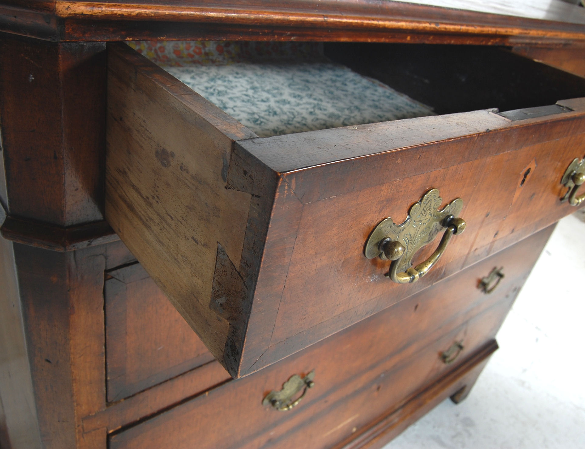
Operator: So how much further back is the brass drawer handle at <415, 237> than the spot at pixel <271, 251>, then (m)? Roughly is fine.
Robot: 0.11 m
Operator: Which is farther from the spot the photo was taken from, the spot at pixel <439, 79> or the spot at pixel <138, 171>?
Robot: The spot at pixel <439, 79>
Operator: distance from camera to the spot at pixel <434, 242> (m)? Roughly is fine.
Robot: 0.66 m
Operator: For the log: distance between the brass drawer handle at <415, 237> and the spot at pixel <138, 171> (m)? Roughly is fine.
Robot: 0.25 m
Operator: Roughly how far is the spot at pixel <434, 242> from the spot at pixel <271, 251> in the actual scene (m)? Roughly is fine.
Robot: 0.21 m
